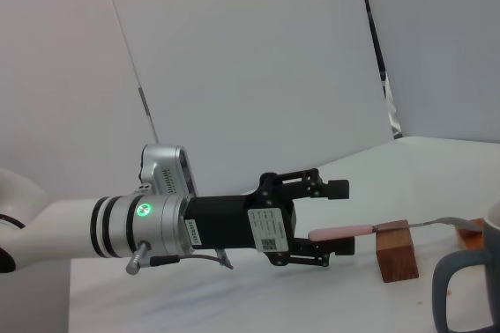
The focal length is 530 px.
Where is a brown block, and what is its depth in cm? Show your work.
Pixel: (394, 244)
Opposite edges: (376, 254), (413, 248)
Size in the image = √((413 - 376)² + (254 - 248)²) = 37 px
Real size ≈ 3.1 cm
Distance from the camera = focal length × real size / size in the image = 530 × 3.1 / 37 = 44.4 cm
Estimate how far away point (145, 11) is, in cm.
79.9
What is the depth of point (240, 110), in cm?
87.0
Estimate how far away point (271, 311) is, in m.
0.455
